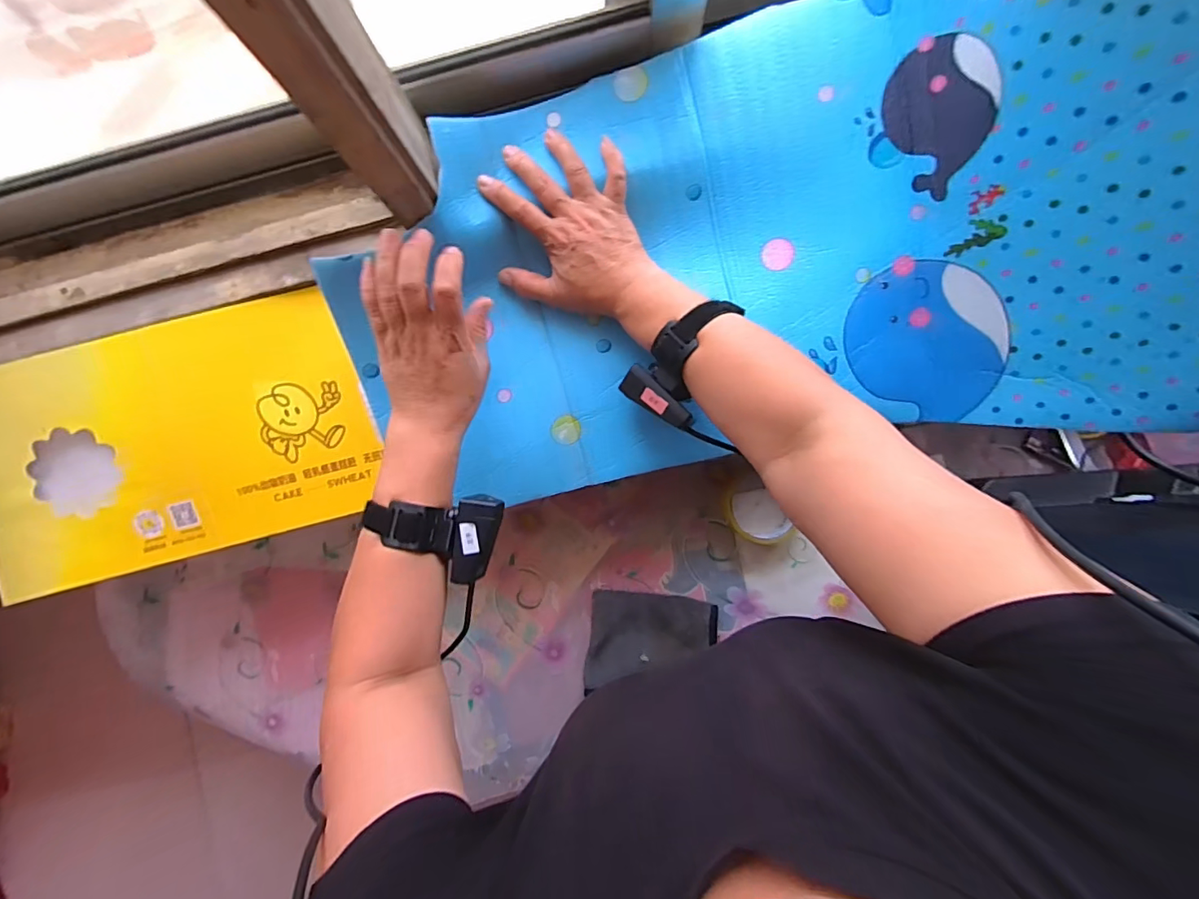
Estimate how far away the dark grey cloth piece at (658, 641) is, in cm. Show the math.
Edge pixels: (588, 643), (716, 642)
Real size ≈ 15.2 cm
Size in the image = sqrt((716 - 588)^2 + (643 - 642)^2) = 128 px
Focal length ≈ 510 px
Distance = focal length * real size / size in the image = 510 * 15.2 / 128 = 60.6 cm
